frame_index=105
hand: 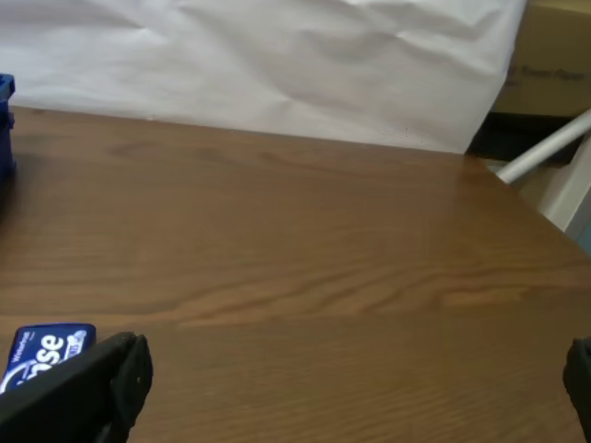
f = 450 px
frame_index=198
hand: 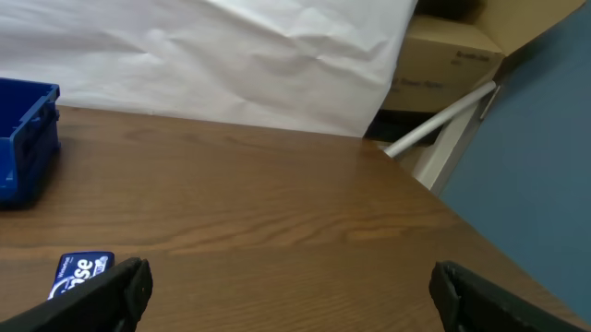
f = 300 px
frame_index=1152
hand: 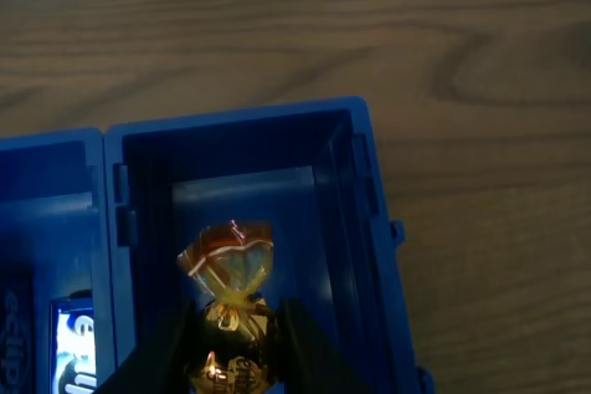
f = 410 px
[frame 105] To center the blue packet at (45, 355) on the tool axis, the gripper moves 17.3 centimetres to the left and 11.4 centimetres down.
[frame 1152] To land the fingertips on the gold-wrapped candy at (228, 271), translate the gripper 0.4 centimetres to the left, 1.4 centimetres up and 0.5 centimetres back.
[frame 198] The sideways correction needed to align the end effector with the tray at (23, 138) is 26.7 centimetres to the left.
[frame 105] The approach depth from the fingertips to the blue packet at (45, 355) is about 9.6 centimetres.
